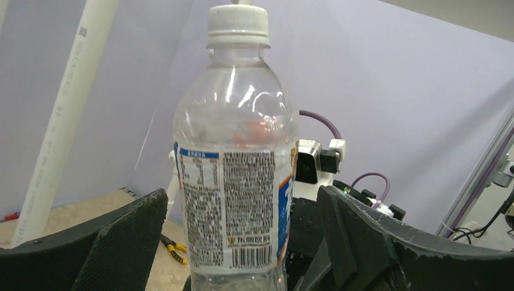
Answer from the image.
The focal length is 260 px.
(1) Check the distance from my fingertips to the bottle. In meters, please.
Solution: Approx. 0.044 m.
